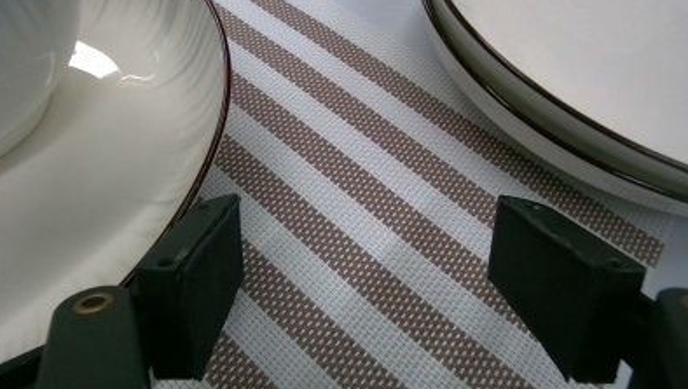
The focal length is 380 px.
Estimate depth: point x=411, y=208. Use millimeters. 126 mm.
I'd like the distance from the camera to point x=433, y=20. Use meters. 0.123 m.
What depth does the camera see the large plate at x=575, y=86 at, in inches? 5.9 in.
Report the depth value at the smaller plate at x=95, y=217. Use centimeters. 10.8 cm.
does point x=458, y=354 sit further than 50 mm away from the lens Yes.
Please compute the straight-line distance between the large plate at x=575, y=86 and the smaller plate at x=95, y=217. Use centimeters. 17.4 cm.
